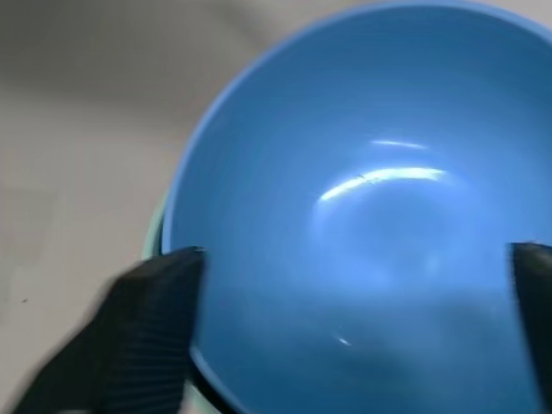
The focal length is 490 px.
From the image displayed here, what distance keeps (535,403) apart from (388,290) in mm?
70

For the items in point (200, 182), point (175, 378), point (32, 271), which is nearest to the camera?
point (175, 378)

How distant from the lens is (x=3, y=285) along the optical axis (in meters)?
0.205

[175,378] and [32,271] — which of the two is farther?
[32,271]

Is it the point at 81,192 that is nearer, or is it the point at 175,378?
the point at 175,378

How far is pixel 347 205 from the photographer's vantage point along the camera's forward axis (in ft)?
0.550

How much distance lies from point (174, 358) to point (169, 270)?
0.015m

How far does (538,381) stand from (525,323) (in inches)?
0.43

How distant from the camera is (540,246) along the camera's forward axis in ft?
0.303

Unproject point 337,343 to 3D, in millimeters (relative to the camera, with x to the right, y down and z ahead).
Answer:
(19, 42, 148)

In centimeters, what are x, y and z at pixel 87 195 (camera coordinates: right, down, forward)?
(-8.4, -0.5, 22.8)

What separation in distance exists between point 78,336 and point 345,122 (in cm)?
11.3

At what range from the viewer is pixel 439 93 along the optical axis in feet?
0.492

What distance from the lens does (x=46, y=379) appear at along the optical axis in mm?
65

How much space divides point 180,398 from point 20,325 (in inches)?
5.51

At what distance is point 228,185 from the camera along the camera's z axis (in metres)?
0.150

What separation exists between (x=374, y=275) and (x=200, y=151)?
0.069 m

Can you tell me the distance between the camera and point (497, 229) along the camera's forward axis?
148 millimetres

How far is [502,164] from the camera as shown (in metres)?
0.147

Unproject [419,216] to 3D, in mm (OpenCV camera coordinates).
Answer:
(48, 3, 161)

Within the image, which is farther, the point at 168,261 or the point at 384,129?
the point at 384,129

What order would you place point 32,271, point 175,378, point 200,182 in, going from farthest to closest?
point 32,271 > point 200,182 > point 175,378

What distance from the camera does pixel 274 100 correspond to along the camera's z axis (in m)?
0.157
